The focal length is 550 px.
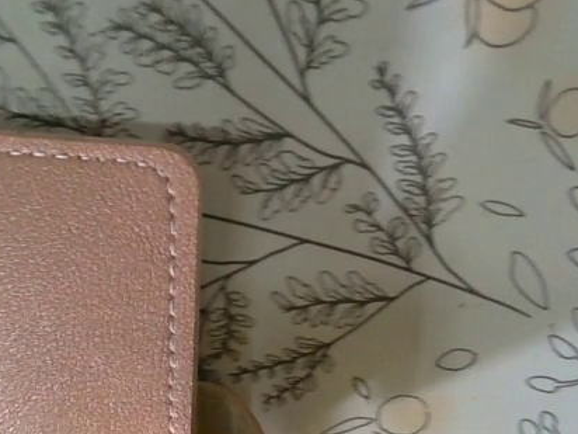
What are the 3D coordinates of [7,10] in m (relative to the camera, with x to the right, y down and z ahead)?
(-0.038, -0.028, 0.074)

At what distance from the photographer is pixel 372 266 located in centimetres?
8.6

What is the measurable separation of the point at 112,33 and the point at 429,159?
0.157 ft

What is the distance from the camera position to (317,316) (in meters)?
0.089

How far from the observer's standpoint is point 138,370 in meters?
0.088

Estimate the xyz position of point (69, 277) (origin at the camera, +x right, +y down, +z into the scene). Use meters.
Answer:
(-0.035, 0.009, 0.084)

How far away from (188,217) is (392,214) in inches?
1.20

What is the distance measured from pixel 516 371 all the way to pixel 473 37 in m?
0.054

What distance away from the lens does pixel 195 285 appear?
85 millimetres

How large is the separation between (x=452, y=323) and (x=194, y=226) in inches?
1.74

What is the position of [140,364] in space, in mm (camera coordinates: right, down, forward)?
(-24, 24, 88)

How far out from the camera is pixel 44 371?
8.8 cm

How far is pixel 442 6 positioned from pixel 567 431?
74 mm

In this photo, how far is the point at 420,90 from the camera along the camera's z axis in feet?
0.257

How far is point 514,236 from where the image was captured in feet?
0.279

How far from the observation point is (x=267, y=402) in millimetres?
93

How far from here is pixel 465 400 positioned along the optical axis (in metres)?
0.094
